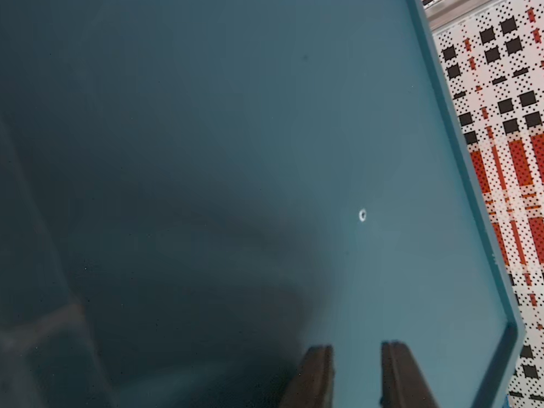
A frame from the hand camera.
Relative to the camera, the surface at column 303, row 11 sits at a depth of 12.2 centimetres.
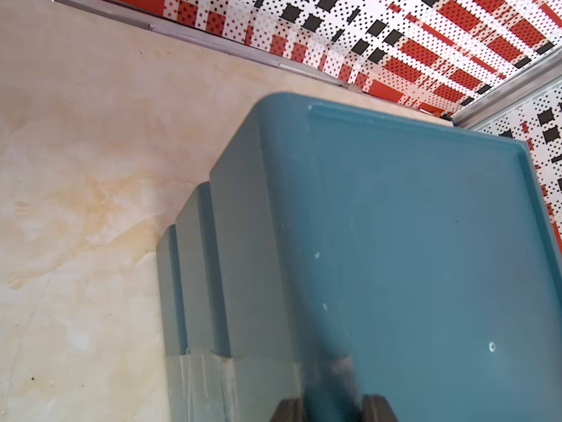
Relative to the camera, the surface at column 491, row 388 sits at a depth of 13.0 centimetres.
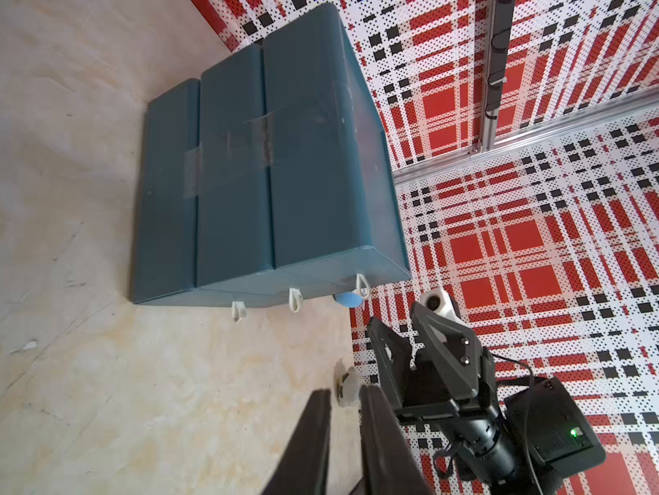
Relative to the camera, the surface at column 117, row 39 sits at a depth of 29.8 centimetres.
